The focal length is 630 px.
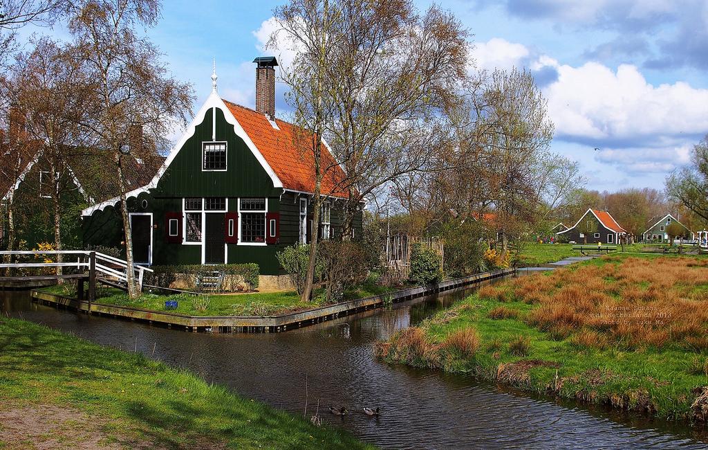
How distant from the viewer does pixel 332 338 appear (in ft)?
52.2

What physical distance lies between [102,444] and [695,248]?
70.5 m

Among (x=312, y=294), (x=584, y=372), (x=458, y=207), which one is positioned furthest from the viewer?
(x=458, y=207)

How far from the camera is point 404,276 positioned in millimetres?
27047

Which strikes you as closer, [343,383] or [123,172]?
[343,383]

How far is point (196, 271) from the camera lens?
2291 cm

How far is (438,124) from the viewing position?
22438mm

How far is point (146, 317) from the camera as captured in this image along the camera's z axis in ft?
57.9

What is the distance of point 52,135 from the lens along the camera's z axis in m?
23.2

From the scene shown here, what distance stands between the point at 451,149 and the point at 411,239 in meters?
6.62

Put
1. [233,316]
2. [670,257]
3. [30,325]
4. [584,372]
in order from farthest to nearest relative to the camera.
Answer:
1. [670,257]
2. [233,316]
3. [30,325]
4. [584,372]

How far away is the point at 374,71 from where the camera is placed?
20703mm

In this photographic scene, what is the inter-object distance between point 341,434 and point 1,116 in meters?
21.4

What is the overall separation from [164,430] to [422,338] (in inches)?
285

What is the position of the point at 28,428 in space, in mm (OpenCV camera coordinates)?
(-3201, 1997, 6152)

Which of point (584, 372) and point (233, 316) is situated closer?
point (584, 372)

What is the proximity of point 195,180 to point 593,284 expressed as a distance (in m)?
15.0

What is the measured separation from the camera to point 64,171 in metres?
24.9

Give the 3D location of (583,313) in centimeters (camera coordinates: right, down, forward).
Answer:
(520, 202, 1419)

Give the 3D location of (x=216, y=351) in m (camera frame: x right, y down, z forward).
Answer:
(-3.05, 2.79, 13.81)

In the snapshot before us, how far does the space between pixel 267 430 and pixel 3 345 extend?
19.7ft

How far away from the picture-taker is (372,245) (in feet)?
75.2

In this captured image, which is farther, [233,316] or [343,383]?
[233,316]
